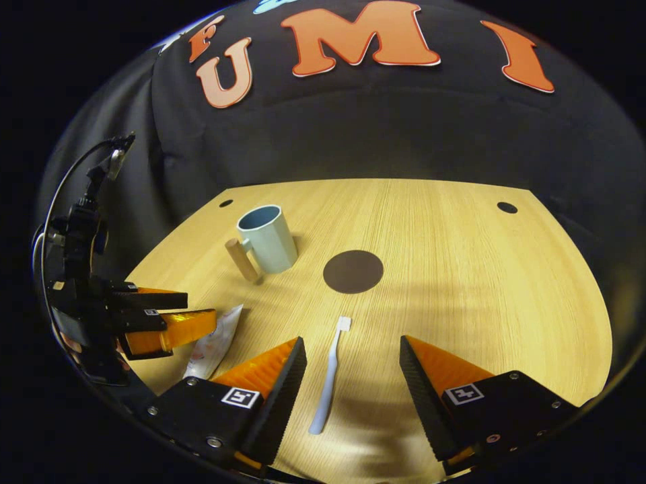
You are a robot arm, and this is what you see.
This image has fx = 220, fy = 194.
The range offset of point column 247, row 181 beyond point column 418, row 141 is 33.4 centimeters.
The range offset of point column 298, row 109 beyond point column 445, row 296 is 25.4 centimeters.
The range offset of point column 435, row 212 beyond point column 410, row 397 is 26.1 centimeters.
